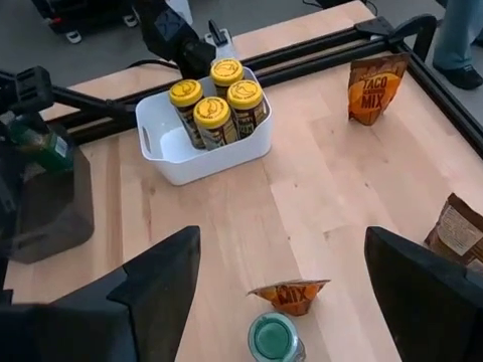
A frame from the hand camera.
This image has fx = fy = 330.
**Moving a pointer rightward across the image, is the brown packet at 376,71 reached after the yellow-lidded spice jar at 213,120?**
yes

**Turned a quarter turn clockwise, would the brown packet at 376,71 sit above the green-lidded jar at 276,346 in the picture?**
no

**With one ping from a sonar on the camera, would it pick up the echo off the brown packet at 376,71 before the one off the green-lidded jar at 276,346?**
no

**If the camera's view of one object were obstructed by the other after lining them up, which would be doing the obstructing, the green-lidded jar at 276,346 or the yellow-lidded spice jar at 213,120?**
the green-lidded jar

